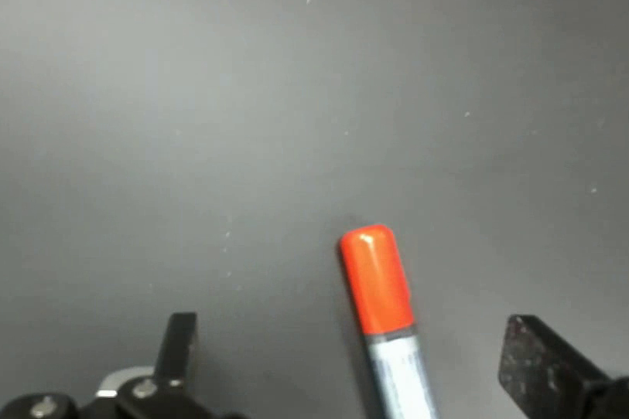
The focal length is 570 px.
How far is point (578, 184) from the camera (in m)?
0.21
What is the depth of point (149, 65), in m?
0.21
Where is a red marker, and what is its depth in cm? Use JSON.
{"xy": [377, 277], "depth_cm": 19.6}
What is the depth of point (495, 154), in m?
0.21
